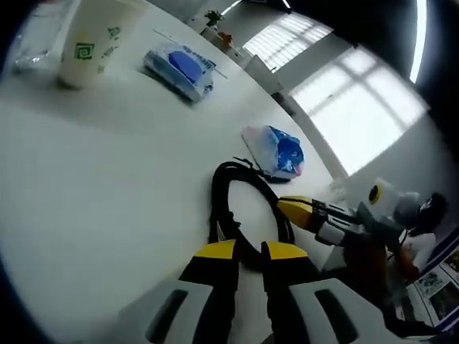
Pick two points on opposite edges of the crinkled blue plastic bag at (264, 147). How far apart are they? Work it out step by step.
Physical span ≈ 13.7 cm
Opposite edges: (242, 136), (302, 166)
Span in the image = √((302 − 242)² + (166 − 136)²) = 67 px
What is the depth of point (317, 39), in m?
2.543
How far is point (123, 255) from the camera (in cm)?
6.8
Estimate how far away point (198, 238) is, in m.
0.124
